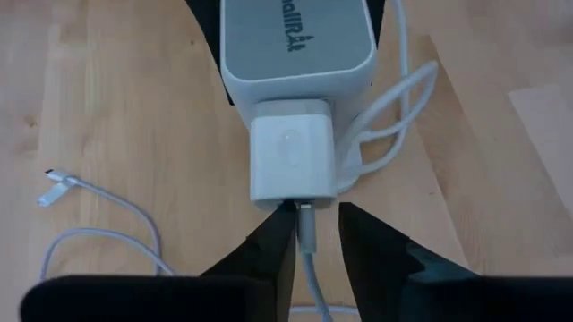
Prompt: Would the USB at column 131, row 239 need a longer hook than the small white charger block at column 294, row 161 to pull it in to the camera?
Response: yes

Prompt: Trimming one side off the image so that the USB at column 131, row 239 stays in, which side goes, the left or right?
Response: right

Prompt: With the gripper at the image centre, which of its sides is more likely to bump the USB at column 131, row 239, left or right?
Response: left

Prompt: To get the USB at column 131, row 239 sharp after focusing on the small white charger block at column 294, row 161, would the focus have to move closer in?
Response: no

